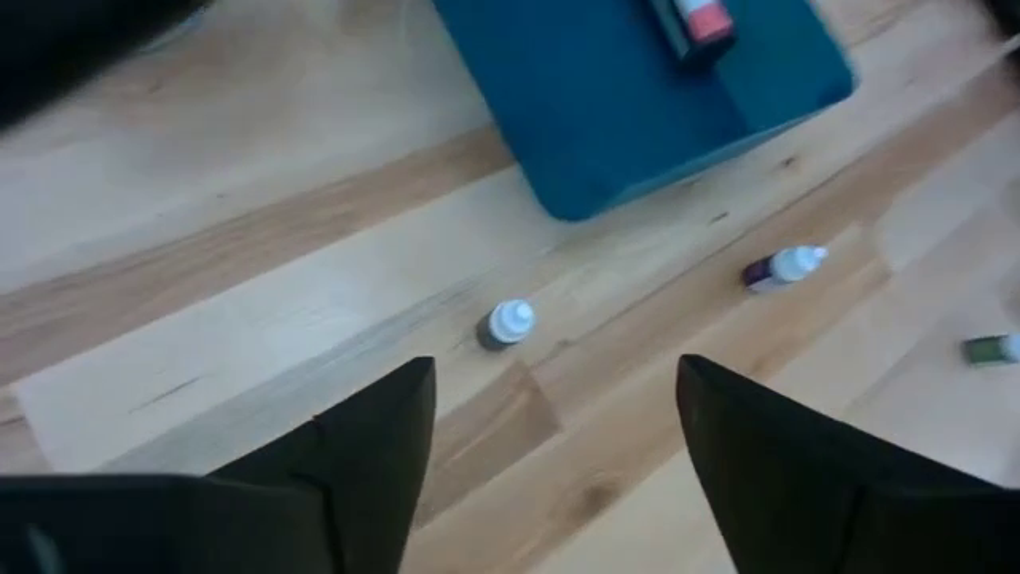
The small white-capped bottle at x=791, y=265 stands 0.04 m high.
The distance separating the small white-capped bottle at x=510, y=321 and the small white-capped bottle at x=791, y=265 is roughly 0.17 m.
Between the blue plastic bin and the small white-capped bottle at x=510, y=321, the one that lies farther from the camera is the blue plastic bin.
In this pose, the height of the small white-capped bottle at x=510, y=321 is 0.04 m.
